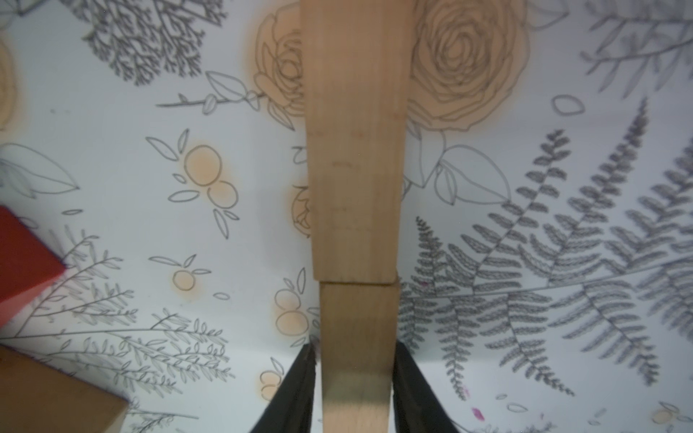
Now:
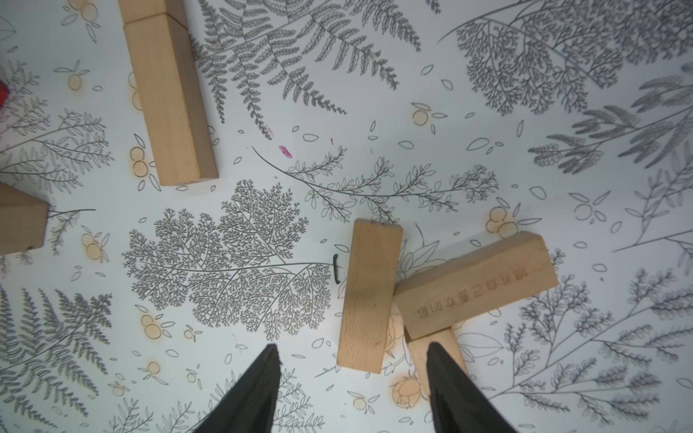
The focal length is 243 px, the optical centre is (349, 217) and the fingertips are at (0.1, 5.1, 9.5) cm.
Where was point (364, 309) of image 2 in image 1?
out of view
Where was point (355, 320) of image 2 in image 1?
out of view
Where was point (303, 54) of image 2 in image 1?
[550, 326]
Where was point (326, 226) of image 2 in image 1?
out of view
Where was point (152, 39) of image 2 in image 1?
[363, 314]
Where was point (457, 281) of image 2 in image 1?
out of view
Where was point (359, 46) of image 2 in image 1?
[629, 335]
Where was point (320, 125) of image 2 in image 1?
[535, 399]
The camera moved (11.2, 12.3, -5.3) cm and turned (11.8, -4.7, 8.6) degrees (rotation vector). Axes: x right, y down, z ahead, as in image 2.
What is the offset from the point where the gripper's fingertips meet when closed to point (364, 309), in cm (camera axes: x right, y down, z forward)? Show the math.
Match in image 1: out of view, so can't triangulate
Depth ≈ 12.8 cm
Right of the camera ≈ 0.8 cm
Down from the camera ≈ 4.5 cm
Offset = (right, down, depth) − fingertips = (0.8, 4.5, 12.8) − (0.1, 5.1, 9.5) = (0.7, -0.6, 3.3) cm
Between the fingers? no
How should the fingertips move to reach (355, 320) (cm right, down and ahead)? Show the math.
Match in image 1: out of view, so can't triangulate
Depth ≈ 12.9 cm
Right of the camera ≈ 0.3 cm
Down from the camera ≈ 5.1 cm
Offset = (right, down, depth) − fingertips = (0.3, 5.1, 12.9) − (0.1, 5.1, 9.5) = (0.2, 0.0, 3.4) cm
Between the fingers? no
